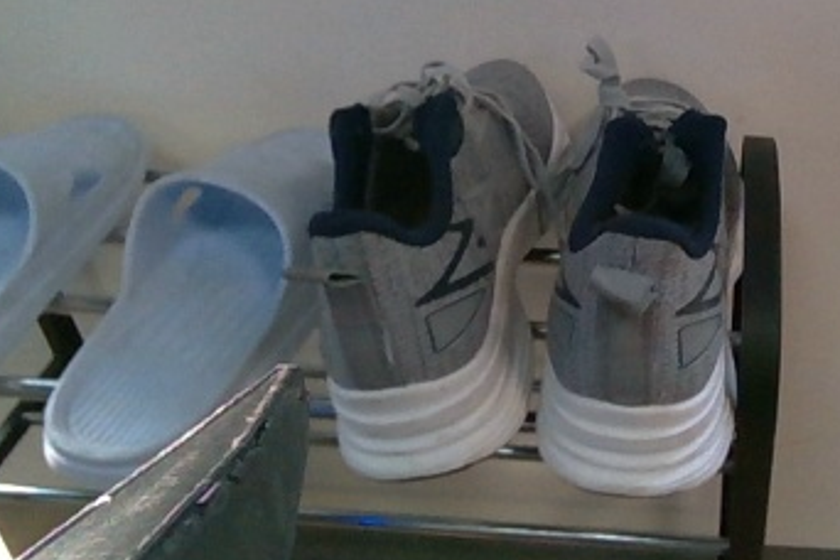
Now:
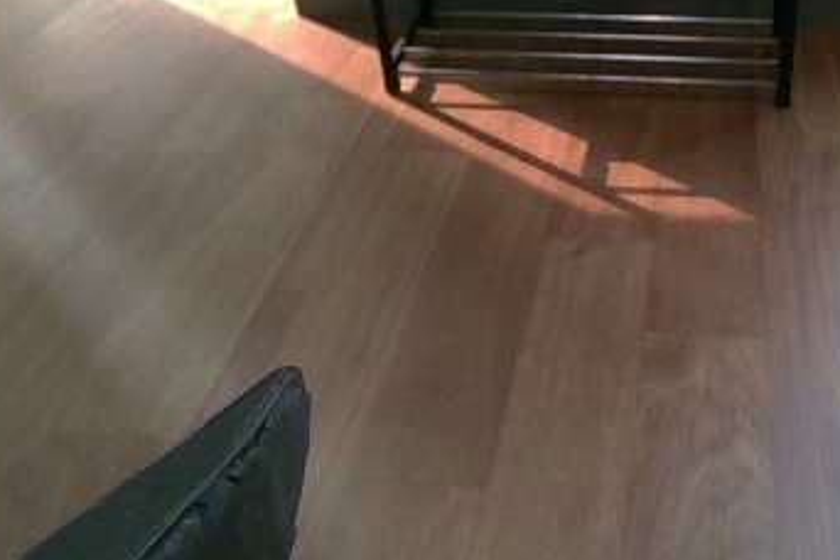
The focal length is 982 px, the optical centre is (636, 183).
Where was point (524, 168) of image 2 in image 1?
hidden
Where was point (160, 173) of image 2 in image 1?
hidden
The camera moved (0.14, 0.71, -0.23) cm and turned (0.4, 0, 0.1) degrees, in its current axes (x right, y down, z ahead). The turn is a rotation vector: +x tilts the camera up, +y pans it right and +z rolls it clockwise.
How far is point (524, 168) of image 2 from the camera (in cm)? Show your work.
Same point in image 1: hidden, so can't triangulate
Depth by eye: about 106.5 cm
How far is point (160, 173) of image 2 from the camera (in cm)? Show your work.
Same point in image 1: hidden, so can't triangulate
Depth by eye: about 105.1 cm
